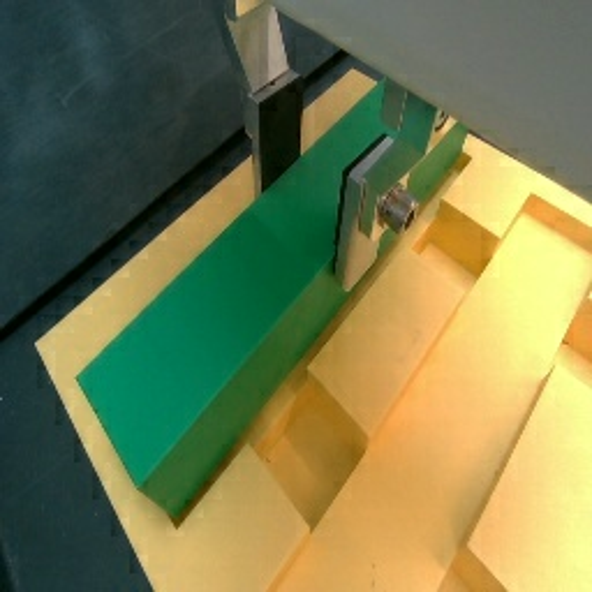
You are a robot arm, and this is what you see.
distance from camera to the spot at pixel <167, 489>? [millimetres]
111
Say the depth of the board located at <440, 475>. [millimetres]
137
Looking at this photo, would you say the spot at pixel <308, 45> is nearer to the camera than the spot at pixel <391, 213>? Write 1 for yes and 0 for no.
0
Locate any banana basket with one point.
No banana basket in view.
